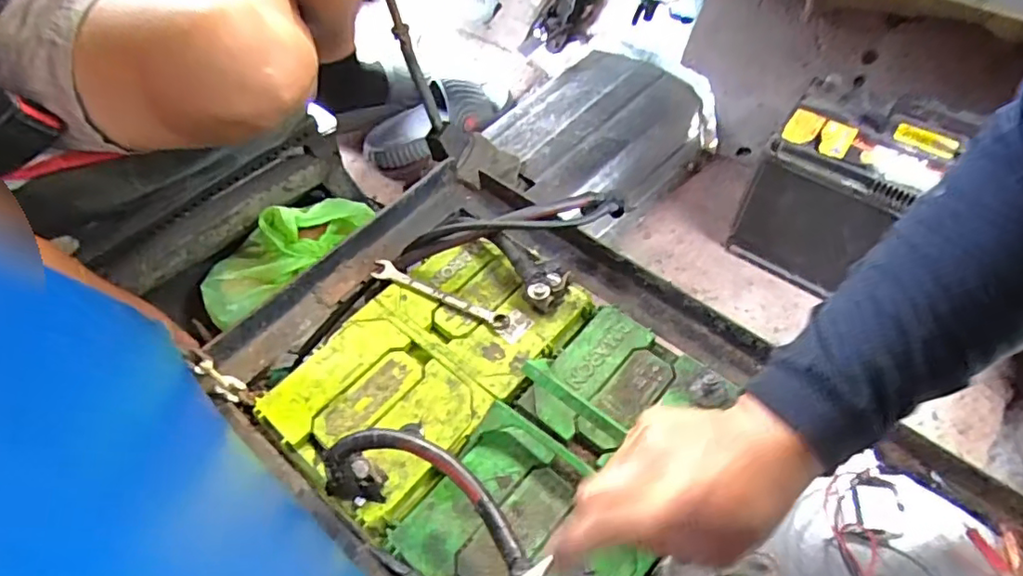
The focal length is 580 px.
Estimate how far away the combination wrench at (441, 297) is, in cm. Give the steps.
Edges: (376, 268), (510, 322)
Physical size across the view: about 14.5 cm
Apparent size = sqrt((510 - 376)^2 + (322 - 268)^2) = 144 px
Depth = focal length * physical size / apparent size = 580 * 14.5 / 144 = 58.4 cm
